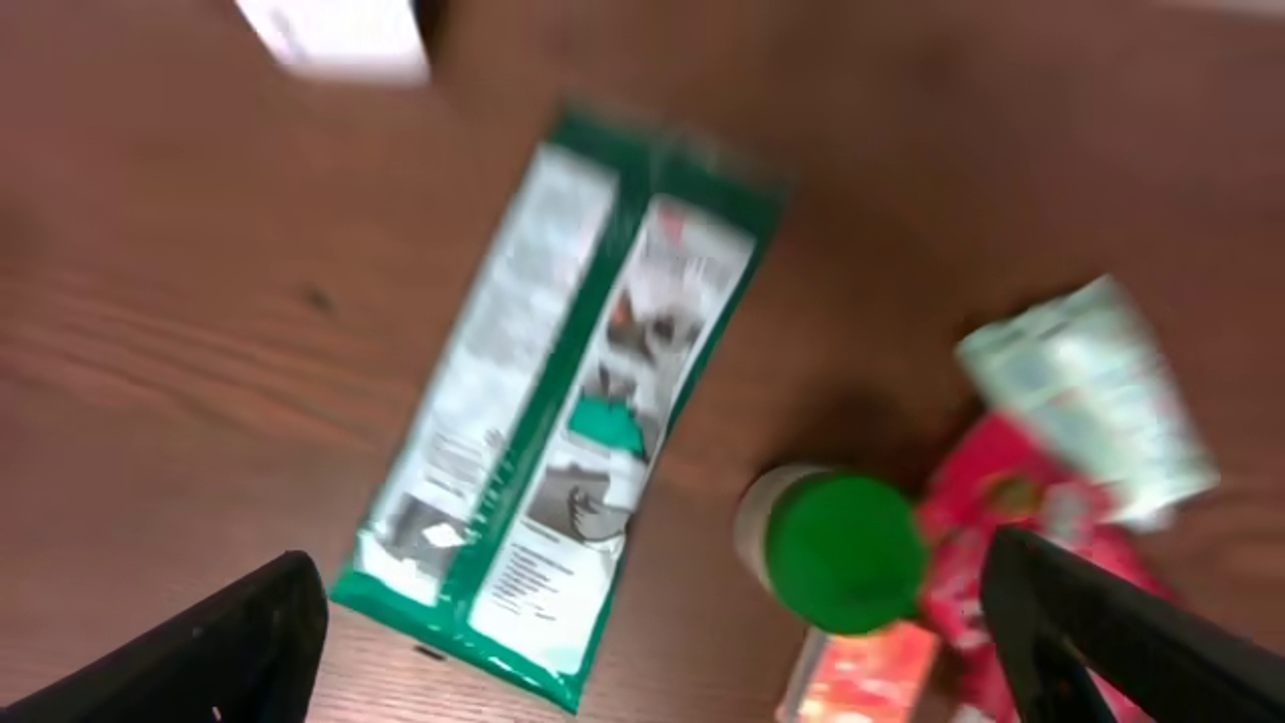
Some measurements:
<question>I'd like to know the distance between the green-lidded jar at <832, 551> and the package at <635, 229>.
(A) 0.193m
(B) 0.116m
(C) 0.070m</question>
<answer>A</answer>
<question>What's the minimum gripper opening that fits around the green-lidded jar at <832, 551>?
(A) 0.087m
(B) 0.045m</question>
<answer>A</answer>
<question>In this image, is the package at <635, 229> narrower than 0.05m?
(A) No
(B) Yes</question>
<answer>A</answer>
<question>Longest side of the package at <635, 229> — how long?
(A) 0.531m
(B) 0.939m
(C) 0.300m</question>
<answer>C</answer>
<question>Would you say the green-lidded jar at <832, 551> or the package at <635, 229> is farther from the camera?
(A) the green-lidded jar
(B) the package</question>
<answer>B</answer>
